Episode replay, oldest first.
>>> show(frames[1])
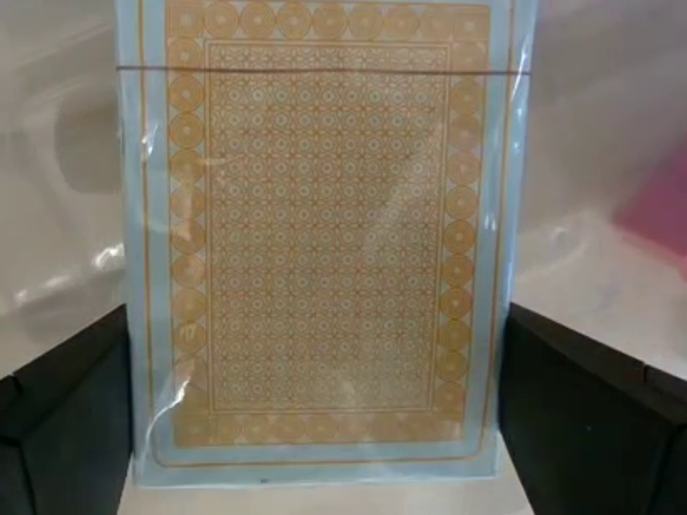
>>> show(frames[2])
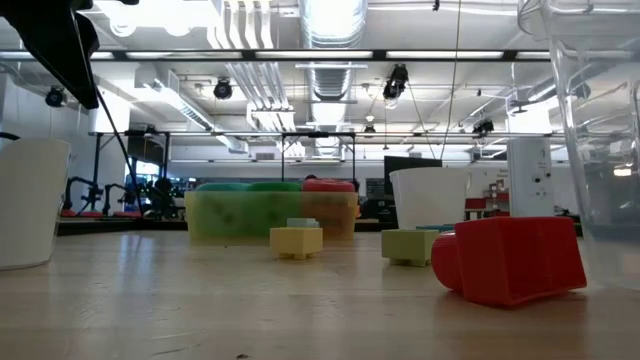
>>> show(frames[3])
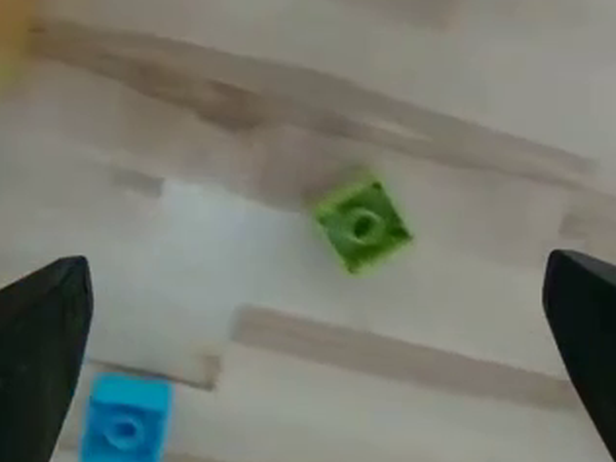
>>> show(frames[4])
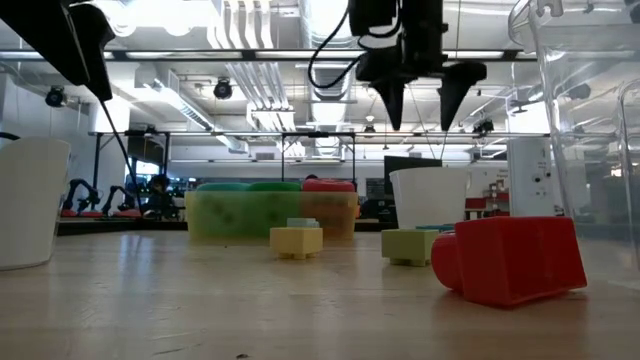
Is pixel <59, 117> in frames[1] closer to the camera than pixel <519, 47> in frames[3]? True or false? True
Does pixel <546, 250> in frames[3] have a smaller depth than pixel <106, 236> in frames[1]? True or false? False
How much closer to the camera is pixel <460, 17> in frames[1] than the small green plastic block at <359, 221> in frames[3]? 17.1 centimetres
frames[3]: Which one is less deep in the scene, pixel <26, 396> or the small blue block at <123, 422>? Pixel <26, 396>
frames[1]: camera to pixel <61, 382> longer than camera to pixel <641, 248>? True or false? False
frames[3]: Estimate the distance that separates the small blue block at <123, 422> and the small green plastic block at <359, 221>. Roughly 12.5 centimetres
